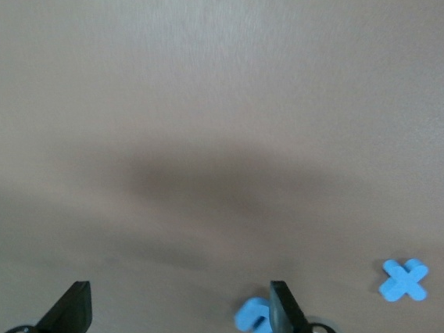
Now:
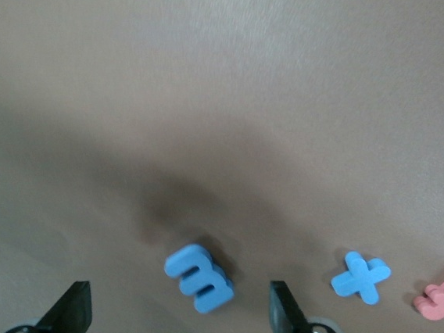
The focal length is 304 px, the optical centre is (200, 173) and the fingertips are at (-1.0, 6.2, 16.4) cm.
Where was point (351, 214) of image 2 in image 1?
[380, 219]
